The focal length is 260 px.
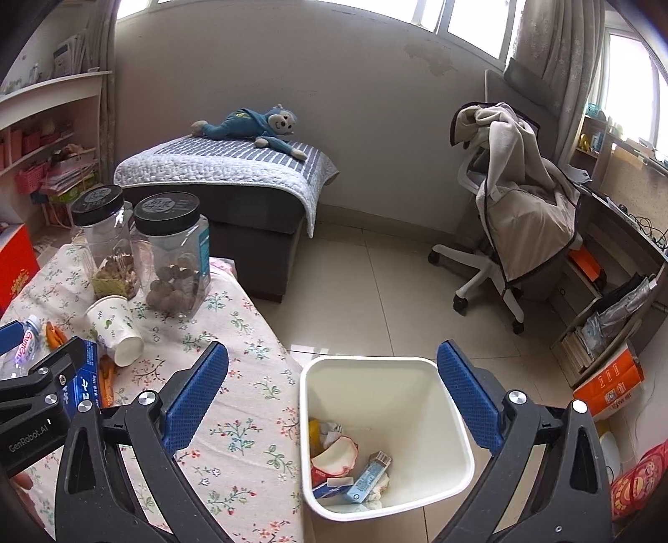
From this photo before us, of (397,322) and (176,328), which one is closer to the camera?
(176,328)

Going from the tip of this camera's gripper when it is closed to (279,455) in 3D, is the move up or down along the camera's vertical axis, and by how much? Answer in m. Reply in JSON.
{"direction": "down", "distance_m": 0.158}

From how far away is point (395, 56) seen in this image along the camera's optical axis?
0.782m

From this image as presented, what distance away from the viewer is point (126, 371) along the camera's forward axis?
0.234 metres

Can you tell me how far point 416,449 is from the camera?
0.350 metres

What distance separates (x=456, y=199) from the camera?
1.210m

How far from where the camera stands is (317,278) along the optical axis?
893mm

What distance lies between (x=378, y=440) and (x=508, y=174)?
2.864ft

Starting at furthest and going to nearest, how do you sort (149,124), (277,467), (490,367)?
(149,124) > (490,367) > (277,467)

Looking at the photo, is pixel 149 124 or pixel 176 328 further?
pixel 149 124

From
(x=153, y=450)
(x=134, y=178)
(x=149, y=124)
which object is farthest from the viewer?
(x=149, y=124)

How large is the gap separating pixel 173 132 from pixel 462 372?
135.3cm

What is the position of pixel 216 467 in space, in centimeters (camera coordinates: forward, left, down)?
(18.9, 12.3, 20.2)

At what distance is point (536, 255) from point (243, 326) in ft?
2.712

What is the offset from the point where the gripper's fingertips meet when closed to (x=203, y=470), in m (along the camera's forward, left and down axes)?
(0.052, 0.137, 0.168)

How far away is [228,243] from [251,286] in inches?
5.94

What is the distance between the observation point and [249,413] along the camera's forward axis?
252mm

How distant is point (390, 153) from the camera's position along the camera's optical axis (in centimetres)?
107.0

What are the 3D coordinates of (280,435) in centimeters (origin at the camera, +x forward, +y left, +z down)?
(24.0, 6.0, 18.0)

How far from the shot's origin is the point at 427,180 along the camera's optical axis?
3.780 ft

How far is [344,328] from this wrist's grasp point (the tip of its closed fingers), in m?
0.629

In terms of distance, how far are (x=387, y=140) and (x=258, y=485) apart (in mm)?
1211

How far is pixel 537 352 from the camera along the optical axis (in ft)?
2.699

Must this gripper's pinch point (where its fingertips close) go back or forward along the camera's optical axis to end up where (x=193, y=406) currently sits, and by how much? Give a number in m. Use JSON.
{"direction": "back", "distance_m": 0.056}

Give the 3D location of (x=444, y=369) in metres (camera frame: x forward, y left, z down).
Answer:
(0.101, -0.048, 0.043)

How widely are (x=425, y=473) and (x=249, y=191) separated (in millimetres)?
637
